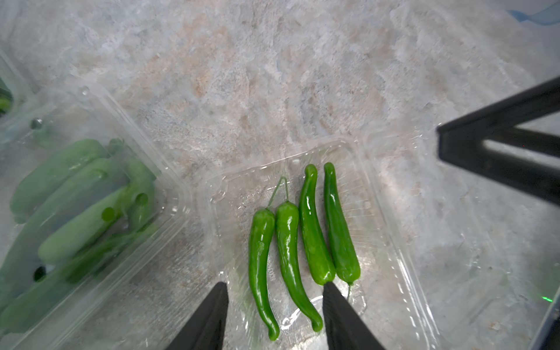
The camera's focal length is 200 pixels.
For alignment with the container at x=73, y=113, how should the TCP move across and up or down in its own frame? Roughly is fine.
8 inches left, 2 inches up
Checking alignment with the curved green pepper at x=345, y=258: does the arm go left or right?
Right
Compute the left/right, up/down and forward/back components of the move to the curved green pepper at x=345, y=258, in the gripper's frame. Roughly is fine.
2 inches right, 2 inches down, 2 inches forward
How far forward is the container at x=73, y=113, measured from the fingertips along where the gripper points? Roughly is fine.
5 inches
